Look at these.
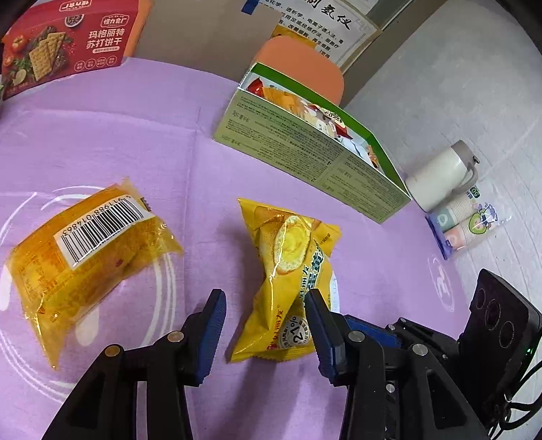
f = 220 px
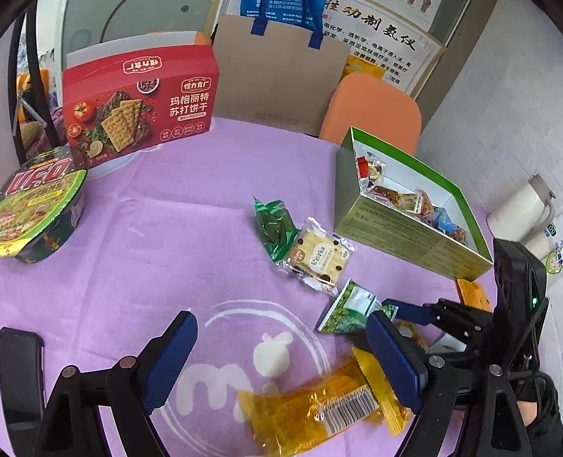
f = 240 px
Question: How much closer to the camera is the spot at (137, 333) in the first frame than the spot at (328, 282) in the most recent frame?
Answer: 12.6 centimetres

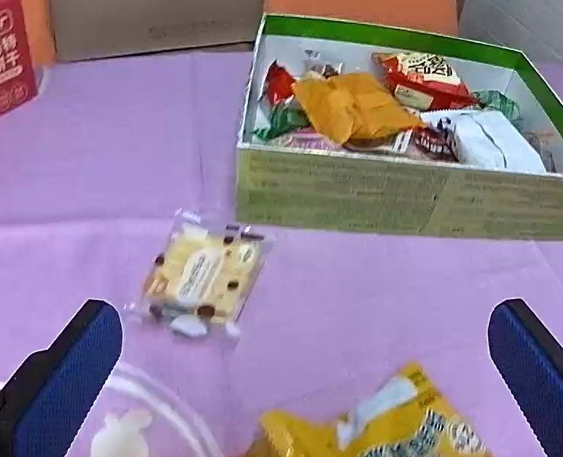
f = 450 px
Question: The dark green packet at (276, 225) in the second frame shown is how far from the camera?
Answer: 23.5 centimetres

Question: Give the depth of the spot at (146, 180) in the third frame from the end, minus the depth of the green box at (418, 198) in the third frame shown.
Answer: -12.7 centimetres

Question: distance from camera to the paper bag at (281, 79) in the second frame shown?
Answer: 65.0 centimetres

